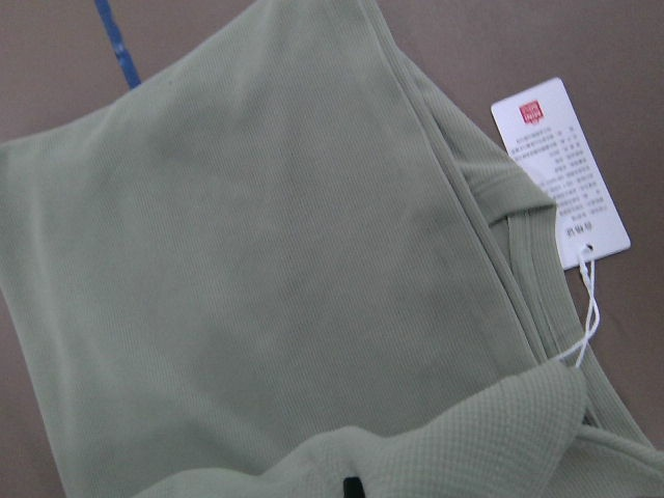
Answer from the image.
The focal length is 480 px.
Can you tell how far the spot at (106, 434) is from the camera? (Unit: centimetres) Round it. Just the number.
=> 32
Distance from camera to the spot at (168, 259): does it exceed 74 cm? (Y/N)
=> N.
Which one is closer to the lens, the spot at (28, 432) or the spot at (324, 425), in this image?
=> spot at (324, 425)
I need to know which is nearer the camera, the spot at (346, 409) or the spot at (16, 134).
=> spot at (346, 409)
